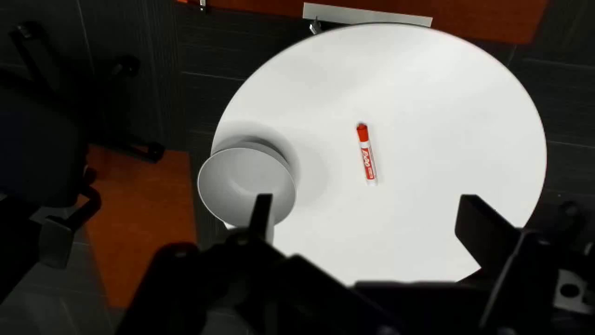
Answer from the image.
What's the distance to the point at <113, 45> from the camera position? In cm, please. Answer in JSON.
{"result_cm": 124.8}
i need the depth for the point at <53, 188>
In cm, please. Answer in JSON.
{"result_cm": 104.9}
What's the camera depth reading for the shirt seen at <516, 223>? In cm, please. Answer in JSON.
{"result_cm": null}
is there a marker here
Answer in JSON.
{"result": true}
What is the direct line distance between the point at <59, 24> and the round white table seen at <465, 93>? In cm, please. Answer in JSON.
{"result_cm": 138.0}
